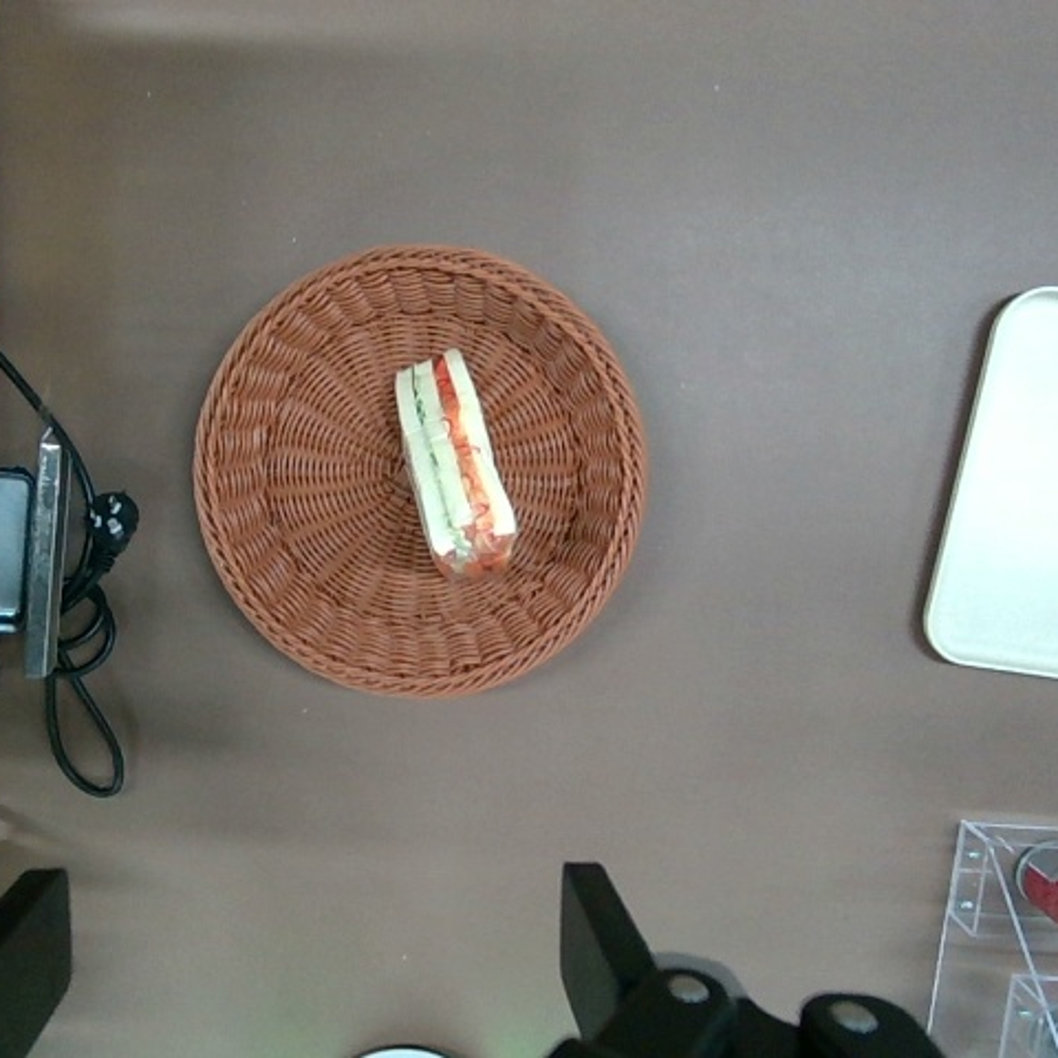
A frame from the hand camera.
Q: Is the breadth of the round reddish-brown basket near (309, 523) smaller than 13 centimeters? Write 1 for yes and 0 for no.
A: 0
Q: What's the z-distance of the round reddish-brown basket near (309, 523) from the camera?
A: I'd estimate 59.1 centimeters.
